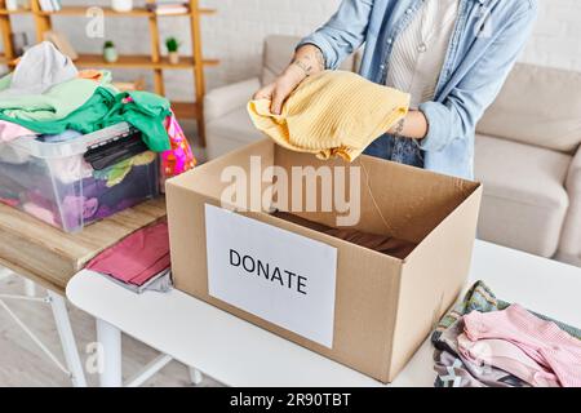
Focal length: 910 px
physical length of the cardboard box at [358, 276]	54 cm
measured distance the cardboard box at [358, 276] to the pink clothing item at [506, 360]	30 cm
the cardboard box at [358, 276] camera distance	153 cm
